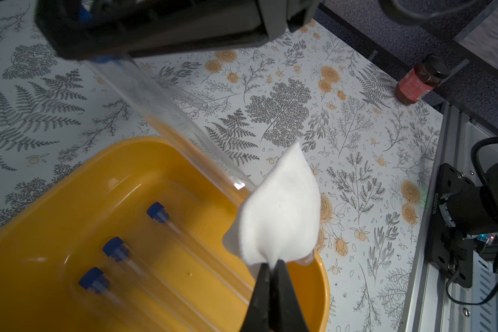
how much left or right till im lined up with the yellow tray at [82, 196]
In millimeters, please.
Probably 167 millimeters to the left.
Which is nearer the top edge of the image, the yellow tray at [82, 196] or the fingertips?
The yellow tray at [82, 196] is nearer the top of the image than the fingertips.
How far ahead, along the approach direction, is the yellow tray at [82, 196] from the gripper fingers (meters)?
About 0.08 meters.
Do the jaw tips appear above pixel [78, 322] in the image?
Yes.
